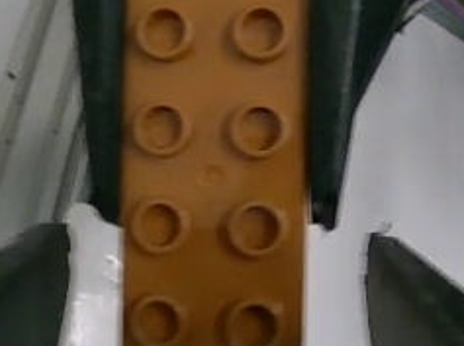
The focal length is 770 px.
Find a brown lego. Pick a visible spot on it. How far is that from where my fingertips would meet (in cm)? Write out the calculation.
Where the fingertips would meet: at (211, 247), depth ≈ 14.9 cm
Brown lego: at (214, 184), depth ≈ 12.8 cm
Ahead = object depth − fingertip depth = 12.8 − 14.9 = -2.1 cm
Right of the fingertips ≈ 0.1 cm
Down from the fingertips ≈ -1.3 cm
Distance = √(ahead² + right² + down²) = √((-2.1)² + 0.1² + (-1.3)²) = 2.5 cm
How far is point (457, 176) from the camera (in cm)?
78.8
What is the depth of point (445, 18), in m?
0.909
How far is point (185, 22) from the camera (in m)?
0.128
